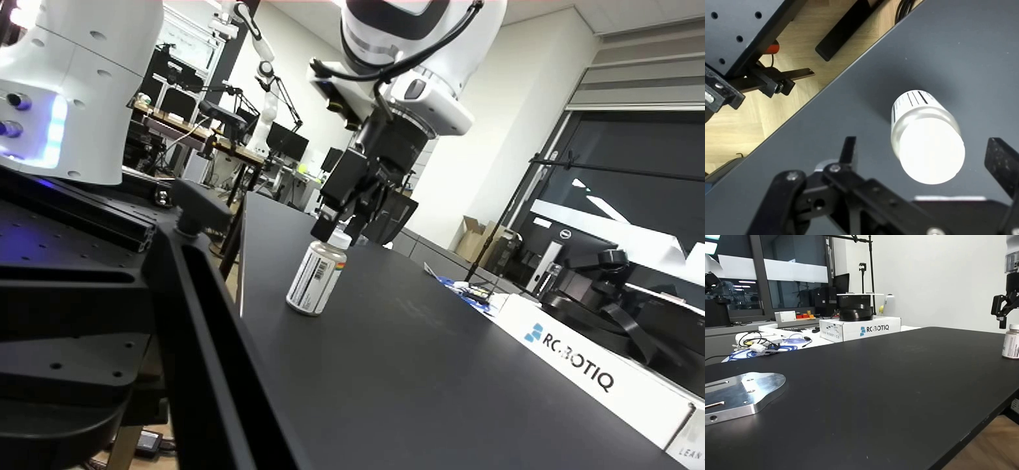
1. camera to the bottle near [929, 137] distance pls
146 mm
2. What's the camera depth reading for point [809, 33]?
974 mm
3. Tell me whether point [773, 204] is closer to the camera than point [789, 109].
yes
